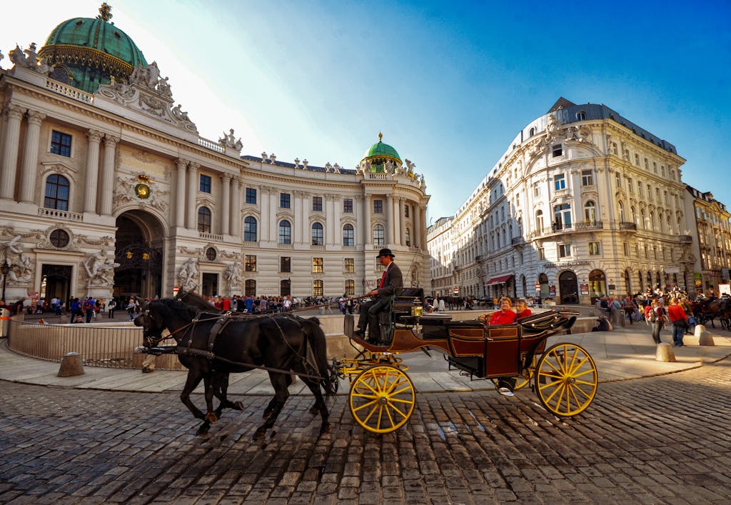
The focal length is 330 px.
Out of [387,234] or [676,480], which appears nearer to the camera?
[676,480]

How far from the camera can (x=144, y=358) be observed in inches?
347

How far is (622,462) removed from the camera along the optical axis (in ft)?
11.9

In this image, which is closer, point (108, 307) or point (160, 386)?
point (160, 386)

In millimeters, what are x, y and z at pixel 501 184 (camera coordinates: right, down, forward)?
(19779, -9864, 48250)

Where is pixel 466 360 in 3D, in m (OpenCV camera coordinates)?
(1.64, 1.76, 5.40)

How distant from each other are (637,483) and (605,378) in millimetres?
4908

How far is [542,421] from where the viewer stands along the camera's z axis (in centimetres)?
499

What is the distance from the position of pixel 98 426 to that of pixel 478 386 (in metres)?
6.56

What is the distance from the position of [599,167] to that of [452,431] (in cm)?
4144

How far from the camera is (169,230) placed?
29438 mm

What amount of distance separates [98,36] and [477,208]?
181 ft

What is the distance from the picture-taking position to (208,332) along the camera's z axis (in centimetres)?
486

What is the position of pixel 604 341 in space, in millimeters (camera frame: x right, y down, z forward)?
(9121, 3381, 12672)

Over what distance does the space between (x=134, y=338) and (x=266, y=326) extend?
667cm

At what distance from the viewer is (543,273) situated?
36.7 meters

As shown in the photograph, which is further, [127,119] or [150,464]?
[127,119]

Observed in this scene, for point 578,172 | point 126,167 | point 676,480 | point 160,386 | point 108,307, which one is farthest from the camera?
point 578,172

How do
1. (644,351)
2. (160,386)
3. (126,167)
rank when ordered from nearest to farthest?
(160,386) < (644,351) < (126,167)

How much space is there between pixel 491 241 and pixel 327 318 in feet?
138

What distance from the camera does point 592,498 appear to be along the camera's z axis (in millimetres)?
2945

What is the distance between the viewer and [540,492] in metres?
3.06

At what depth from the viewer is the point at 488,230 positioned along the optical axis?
173ft
